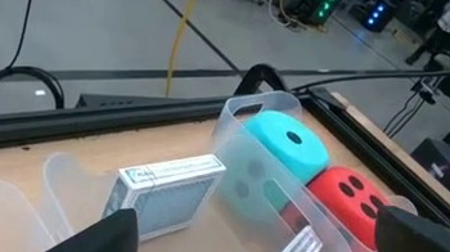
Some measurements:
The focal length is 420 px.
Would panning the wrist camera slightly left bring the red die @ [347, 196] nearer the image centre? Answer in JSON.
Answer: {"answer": "no"}
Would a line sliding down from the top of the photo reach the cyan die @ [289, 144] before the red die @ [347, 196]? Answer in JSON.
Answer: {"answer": "yes"}
